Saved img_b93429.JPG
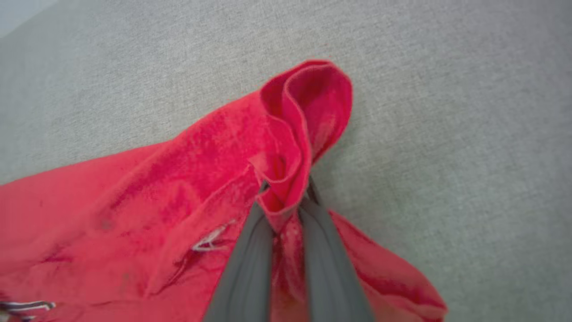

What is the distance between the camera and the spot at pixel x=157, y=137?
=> 15.4cm.
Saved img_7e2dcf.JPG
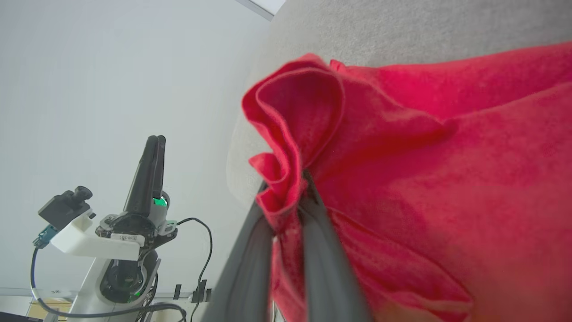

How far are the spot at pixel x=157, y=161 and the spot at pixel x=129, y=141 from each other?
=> 55.1cm.
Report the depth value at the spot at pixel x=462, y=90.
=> 12.5cm.
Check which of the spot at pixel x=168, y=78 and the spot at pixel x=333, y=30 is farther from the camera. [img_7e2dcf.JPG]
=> The spot at pixel x=168, y=78.
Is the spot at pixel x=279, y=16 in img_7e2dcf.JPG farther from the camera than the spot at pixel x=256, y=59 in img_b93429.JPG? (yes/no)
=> Yes.
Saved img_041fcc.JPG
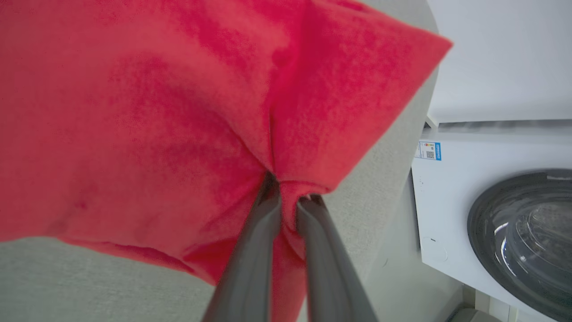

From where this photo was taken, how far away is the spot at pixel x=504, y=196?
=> 68.7cm.
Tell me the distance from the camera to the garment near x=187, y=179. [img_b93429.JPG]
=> 13.8cm.
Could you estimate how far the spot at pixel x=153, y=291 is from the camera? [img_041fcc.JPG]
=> 14.8cm.
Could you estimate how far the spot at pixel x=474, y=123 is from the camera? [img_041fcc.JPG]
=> 77.9cm.
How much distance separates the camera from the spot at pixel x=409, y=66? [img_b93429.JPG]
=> 13.1cm.
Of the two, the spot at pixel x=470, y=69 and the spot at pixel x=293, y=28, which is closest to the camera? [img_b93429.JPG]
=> The spot at pixel x=470, y=69.
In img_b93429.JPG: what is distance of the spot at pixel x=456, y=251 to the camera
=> 10.5cm.
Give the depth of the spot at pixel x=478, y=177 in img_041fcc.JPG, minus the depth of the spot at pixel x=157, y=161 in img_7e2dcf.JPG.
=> 49.6cm.
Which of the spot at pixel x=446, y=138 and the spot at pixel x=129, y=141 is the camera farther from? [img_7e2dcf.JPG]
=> The spot at pixel x=129, y=141.
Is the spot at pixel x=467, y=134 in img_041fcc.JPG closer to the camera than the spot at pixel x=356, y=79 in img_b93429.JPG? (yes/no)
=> No.
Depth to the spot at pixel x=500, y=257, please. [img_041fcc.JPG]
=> 73.5cm.
